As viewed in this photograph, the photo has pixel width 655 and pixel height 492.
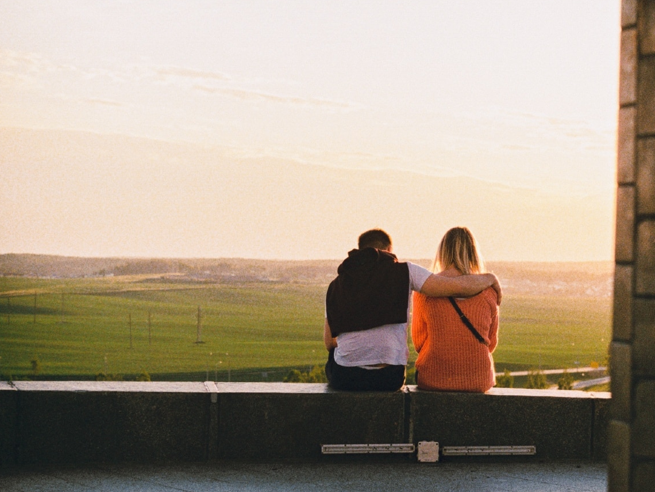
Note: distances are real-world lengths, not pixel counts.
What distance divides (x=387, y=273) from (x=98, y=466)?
2.22 metres

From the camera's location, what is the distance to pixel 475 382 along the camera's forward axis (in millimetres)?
7039

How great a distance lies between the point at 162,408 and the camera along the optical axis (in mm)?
6659

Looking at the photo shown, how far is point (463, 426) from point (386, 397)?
57 cm

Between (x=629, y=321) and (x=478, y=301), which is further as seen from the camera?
(x=478, y=301)

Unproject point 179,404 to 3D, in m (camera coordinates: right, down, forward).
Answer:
(-0.95, 1.02, 6.67)

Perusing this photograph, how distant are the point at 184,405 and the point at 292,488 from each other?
3.49ft

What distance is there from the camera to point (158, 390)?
22.2 ft

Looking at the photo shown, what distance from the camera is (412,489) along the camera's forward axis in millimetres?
6022

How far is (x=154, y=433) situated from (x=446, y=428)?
6.32ft

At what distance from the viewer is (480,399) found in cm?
699

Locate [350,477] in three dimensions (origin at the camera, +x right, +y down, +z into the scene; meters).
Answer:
(0.14, 1.43, 6.37)

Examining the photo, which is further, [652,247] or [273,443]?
[273,443]

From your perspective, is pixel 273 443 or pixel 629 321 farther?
pixel 273 443

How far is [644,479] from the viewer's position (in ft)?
7.52

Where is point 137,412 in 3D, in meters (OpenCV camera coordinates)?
(-1.21, 1.06, 6.64)

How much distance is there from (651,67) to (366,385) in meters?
4.86

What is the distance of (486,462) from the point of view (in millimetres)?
6955

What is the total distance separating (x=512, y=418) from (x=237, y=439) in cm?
188

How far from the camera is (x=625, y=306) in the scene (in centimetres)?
231

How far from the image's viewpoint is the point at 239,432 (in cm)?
679
